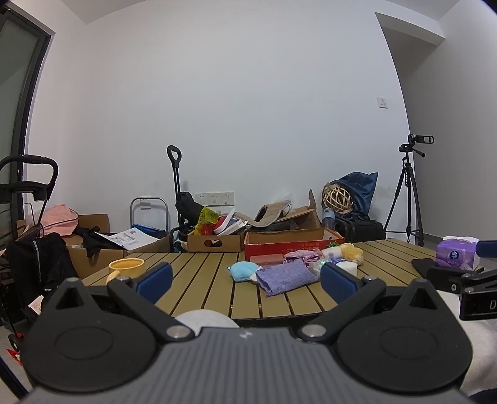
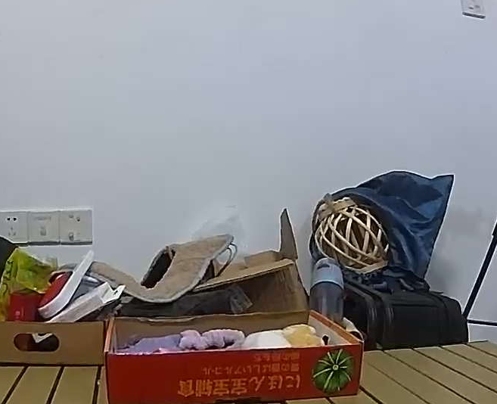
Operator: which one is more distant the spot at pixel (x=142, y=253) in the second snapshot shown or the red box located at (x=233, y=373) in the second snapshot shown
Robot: The spot at pixel (x=142, y=253) in the second snapshot shown.
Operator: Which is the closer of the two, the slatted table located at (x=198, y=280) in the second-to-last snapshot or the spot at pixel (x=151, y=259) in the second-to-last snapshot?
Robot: The slatted table located at (x=198, y=280) in the second-to-last snapshot.
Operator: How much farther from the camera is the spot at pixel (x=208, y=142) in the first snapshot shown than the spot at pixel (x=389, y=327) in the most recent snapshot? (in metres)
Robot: 0.56 m.
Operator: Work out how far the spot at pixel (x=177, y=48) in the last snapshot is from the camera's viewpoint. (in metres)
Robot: 1.49 m.
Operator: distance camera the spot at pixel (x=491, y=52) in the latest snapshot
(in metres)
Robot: 1.67 m.
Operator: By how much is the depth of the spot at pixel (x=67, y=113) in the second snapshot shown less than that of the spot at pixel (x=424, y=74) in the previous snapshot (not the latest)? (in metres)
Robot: 0.47 m.
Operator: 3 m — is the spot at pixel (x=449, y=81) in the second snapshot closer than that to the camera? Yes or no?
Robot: Yes.
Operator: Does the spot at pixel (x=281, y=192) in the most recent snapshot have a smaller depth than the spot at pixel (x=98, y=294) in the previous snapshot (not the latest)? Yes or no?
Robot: No.
